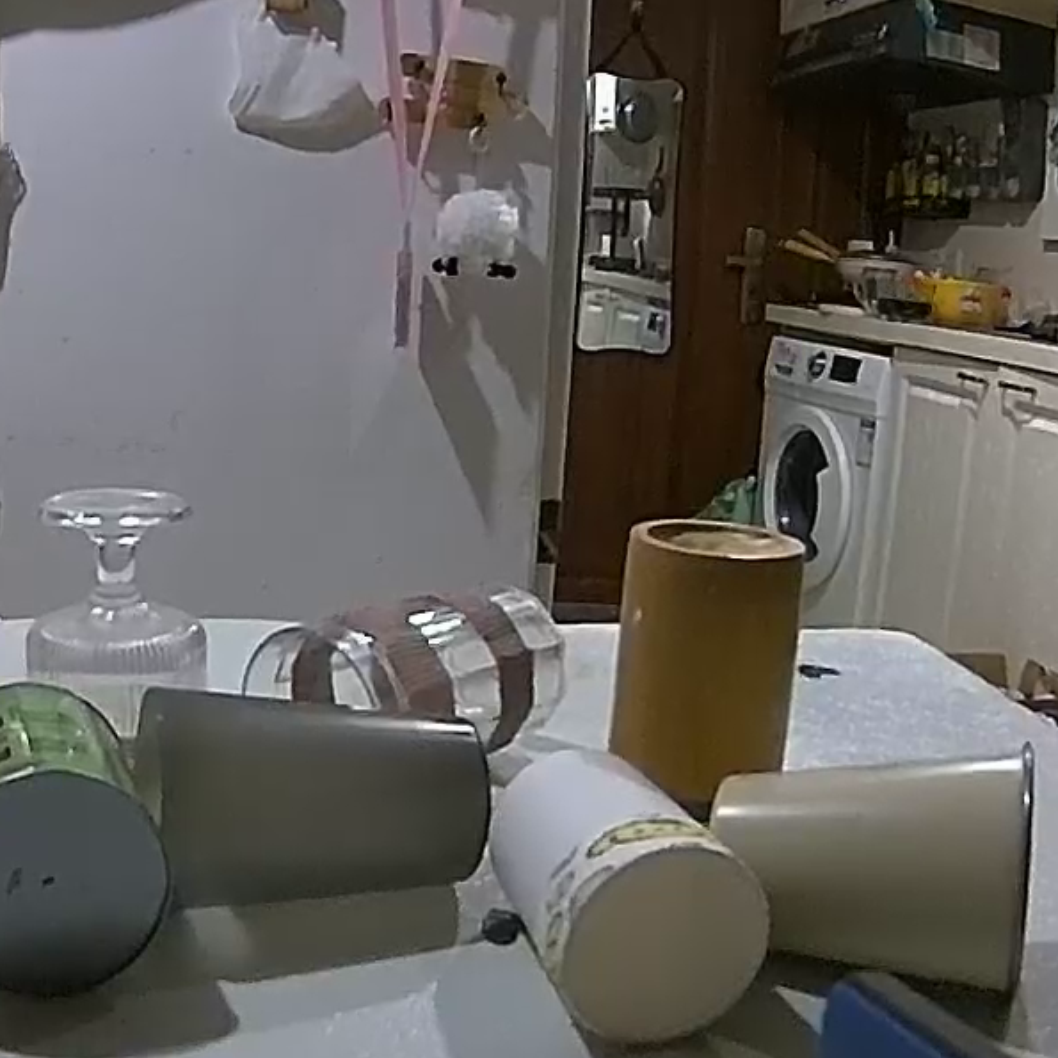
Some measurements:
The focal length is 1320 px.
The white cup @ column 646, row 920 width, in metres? Looks like 0.055 m.
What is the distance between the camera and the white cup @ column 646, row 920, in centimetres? Maybe 34.4 cm.
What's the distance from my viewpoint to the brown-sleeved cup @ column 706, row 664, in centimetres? The brown-sleeved cup @ column 706, row 664 sits about 45.5 cm away.
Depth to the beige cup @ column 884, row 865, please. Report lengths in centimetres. 37.0 cm or so.
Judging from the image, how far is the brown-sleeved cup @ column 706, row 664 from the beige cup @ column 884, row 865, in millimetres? My estimate is 109 mm.
